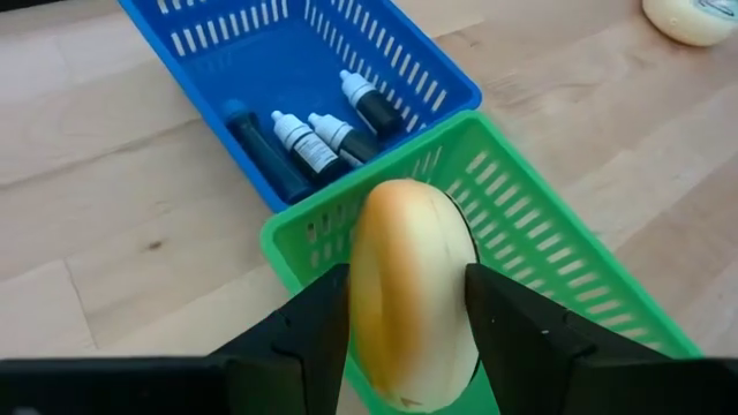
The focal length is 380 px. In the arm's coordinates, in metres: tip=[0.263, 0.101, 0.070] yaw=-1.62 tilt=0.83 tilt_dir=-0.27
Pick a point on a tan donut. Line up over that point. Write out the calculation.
Tan donut: at (413, 253)
Going straight down, the gripper lands at: (406, 276)
Offset right in the picture: about 0.000 m
Offset up in the picture: about 0.006 m
Picture right, in the arm's axes = (cos(yaw), sin(yaw)) = (cos(-1.62), sin(-1.62)) = (-0.049, -0.999)
Picture up, in the arm's axes = (-sin(yaw), cos(yaw)) = (0.999, -0.049)
Move = offset right * picture right + offset up * picture up = 0.000 * (-0.049, -0.999) + 0.006 * (0.999, -0.049) = (0.006, 0.000) m
Target = tip + move = (0.263, 0.101) + (0.006, 0.000) = (0.269, 0.101) m
Length of the move = sqrt(0.006^2 + 0.000^2) = 0.006 m
Lined up before the move (within 0.02 m)? 0.006 < 0.02, so yes
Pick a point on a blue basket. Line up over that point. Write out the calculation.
Blue basket: at (262, 52)
Going straight down, the gripper lands at: (406, 276)
Offset right in the picture: about -0.064 m
Offset up in the picture: about 0.162 m
Picture right, in the arm's axes = (cos(yaw), sin(yaw)) = (cos(-1.62), sin(-1.62)) = (-0.049, -0.999)
Picture up, in the arm's axes = (-sin(yaw), cos(yaw)) = (0.999, -0.049)
Move = offset right * picture right + offset up * picture up = -0.064 * (-0.049, -0.999) + 0.162 * (0.999, -0.049) = (0.165, 0.056) m
Target = tip + move = (0.263, 0.101) + (0.165, 0.056) = (0.428, 0.157) m
Length of the move = sqrt(0.165^2 + 0.056^2) = 0.174 m
Lined up before the move (within 0.02 m)? 0.174 >= 0.02, so no
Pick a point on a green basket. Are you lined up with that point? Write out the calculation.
Green basket: at (539, 247)
Going straight down, the gripper lands at: (406, 276)
Offset right in the picture: about 0.065 m
Offset up in the picture: about 0.023 m
Picture right, in the arm's axes = (cos(yaw), sin(yaw)) = (cos(-1.62), sin(-1.62)) = (-0.049, -0.999)
Picture up, in the arm's axes = (-sin(yaw), cos(yaw)) = (0.999, -0.049)
Move = offset right * picture right + offset up * picture up = 0.065 * (-0.049, -0.999) + 0.023 * (0.999, -0.049) = (0.020, -0.066) m
Target = tip + move = (0.263, 0.101) + (0.020, -0.066) = (0.283, 0.035) m
Length of the move = sqrt(0.020^2 + (-0.066)^2) = 0.069 m
Lined up (within 0.02 m)? 0.069 >= 0.02, so no
